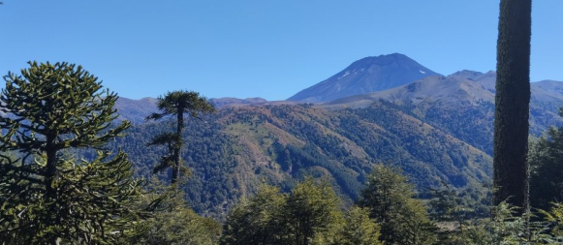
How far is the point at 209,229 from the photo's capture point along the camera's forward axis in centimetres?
4142

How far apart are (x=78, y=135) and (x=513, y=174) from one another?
9973 millimetres

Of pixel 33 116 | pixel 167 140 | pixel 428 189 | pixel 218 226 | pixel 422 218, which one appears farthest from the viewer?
pixel 218 226

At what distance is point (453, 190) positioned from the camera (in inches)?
339

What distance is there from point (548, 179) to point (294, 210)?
20.1 meters

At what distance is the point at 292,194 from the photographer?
2370 centimetres

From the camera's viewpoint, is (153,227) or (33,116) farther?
(153,227)

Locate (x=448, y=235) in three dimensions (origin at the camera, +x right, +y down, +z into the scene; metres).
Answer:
(4.13, 2.81, 9.22)

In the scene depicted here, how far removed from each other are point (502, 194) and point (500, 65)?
10.5 feet

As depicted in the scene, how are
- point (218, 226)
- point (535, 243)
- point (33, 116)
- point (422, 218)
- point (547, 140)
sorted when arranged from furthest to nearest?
point (218, 226)
point (547, 140)
point (422, 218)
point (33, 116)
point (535, 243)

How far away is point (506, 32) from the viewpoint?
30.4 feet

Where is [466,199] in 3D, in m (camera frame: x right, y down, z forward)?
(4.14, 1.73, 8.32)

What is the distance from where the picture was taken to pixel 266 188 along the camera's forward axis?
28.3 metres

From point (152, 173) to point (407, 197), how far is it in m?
15.4

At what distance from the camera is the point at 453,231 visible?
356 inches

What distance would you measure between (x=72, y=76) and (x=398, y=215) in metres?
18.7

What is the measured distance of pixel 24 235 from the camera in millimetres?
7728

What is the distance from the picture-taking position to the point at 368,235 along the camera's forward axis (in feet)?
52.6

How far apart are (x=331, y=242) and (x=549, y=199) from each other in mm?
20299

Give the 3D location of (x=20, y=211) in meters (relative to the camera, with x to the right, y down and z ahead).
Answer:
(-5.19, 1.78, 7.65)

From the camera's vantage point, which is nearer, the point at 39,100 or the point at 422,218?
the point at 39,100

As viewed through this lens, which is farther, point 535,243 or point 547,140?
point 547,140

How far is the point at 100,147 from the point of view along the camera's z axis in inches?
346
